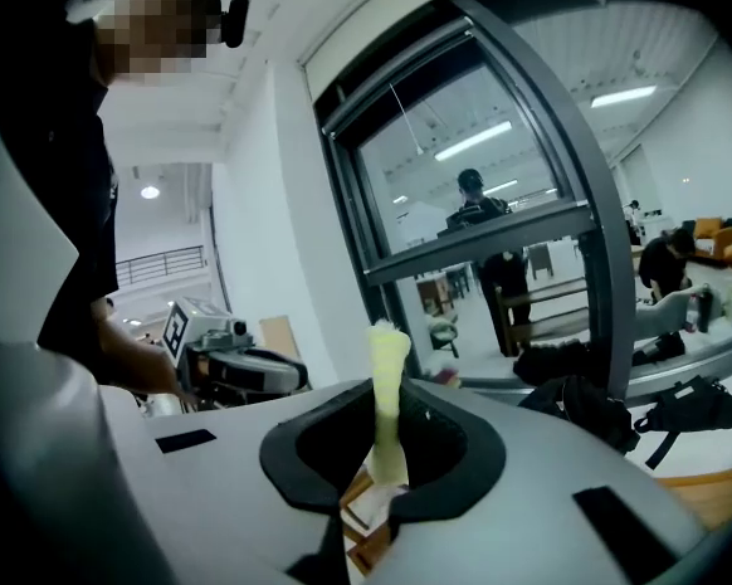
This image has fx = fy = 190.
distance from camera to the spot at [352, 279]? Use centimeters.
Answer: 85.3 cm.
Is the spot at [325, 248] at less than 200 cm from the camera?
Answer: Yes.
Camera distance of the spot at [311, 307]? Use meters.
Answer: Depth: 0.727 m.
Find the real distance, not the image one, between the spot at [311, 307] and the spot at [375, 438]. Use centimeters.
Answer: roughly 66.7 cm
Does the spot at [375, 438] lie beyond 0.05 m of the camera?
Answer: Yes.
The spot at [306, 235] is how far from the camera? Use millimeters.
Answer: About 732 mm from the camera.
